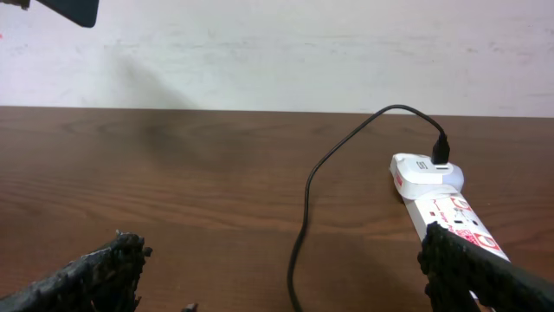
What's the distance between the gripper's fingertips and the black plug? Tell me briefly. From the fingertips, the distance to the black plug comes to 11.9 inches.
